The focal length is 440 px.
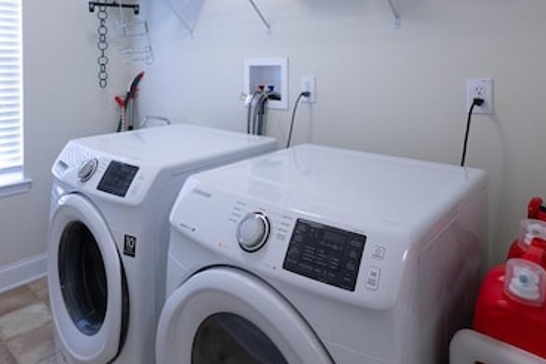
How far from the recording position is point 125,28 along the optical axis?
2839 millimetres

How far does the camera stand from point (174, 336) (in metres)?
1.14

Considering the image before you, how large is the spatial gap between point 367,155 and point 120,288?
0.92 m

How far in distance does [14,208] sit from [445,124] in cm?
241

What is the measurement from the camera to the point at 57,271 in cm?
168

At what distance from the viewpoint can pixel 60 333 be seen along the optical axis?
1676 mm

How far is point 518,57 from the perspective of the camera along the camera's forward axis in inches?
54.6

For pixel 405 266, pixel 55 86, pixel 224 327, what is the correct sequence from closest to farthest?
pixel 405 266 < pixel 224 327 < pixel 55 86

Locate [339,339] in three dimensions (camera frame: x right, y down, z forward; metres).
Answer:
(0.13, 0.30, 0.85)

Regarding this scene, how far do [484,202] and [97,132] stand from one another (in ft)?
7.96

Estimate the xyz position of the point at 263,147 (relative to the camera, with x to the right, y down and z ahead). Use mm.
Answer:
(-40, -136, 1719)

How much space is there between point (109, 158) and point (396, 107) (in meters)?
1.08

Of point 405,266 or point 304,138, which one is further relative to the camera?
point 304,138

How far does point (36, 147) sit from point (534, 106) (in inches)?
101

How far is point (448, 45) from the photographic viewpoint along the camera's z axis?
1.52 m

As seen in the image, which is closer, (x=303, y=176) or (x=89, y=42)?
(x=303, y=176)

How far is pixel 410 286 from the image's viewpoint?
2.69 feet

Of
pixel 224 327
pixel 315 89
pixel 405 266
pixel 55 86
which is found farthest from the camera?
pixel 55 86

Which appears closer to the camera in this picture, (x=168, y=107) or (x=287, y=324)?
(x=287, y=324)

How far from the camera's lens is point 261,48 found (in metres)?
2.09

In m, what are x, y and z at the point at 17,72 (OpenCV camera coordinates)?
(-1.50, -0.64, 2.48)

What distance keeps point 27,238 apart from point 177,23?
63.1 inches

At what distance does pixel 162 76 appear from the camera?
268 centimetres
